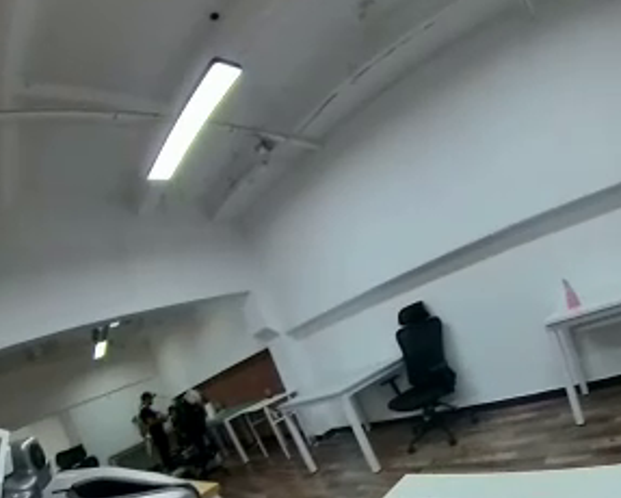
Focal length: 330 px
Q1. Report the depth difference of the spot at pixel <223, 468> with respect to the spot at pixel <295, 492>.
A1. 5.5 feet

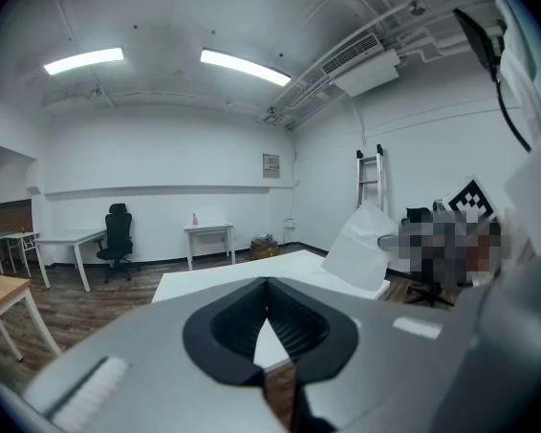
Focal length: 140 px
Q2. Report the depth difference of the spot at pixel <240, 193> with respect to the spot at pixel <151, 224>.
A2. 2.3 feet

